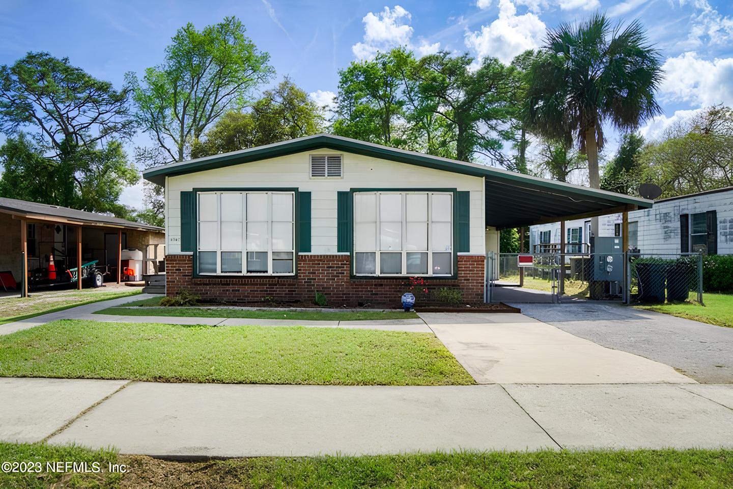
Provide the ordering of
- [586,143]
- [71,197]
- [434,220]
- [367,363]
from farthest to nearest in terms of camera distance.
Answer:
[71,197], [586,143], [434,220], [367,363]

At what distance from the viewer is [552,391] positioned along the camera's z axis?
189 inches

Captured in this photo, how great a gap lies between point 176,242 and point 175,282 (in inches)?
40.0

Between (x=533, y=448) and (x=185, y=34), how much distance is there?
1545 inches

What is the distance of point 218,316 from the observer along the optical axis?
9.12 meters

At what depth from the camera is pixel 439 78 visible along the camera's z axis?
3048 centimetres

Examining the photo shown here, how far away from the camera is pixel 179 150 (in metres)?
34.7

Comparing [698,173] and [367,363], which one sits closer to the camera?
[367,363]

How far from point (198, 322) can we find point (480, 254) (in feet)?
22.3

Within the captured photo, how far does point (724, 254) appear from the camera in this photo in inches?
592

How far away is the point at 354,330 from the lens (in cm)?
755

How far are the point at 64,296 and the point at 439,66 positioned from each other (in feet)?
88.7

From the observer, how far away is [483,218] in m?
11.0

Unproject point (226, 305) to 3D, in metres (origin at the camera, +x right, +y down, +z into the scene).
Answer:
(-3.41, 1.50, 10.63)

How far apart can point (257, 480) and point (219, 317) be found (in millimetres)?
6474

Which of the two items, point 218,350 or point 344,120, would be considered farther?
point 344,120

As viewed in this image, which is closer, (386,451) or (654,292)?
(386,451)

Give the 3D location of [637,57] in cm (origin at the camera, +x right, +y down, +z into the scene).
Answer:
(1156, -798, 1856)

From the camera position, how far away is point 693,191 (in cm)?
2992

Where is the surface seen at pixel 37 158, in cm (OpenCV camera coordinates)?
(-2571, -674, 3400)

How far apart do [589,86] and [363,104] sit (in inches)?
672

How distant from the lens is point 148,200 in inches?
1526

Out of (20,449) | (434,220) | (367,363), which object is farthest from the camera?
(434,220)
